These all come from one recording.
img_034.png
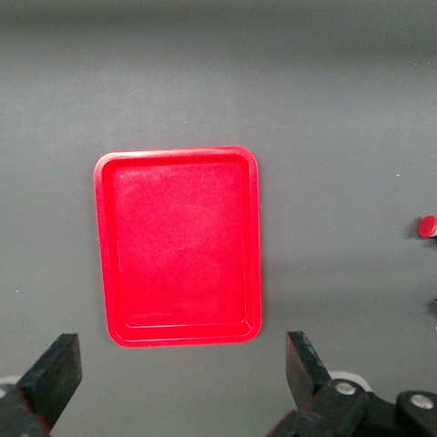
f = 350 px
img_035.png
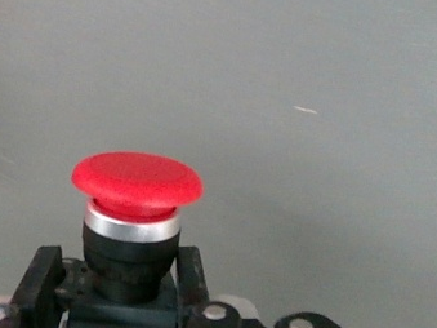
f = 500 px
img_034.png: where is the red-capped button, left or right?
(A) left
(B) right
B

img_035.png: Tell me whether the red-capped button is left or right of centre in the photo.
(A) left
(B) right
A

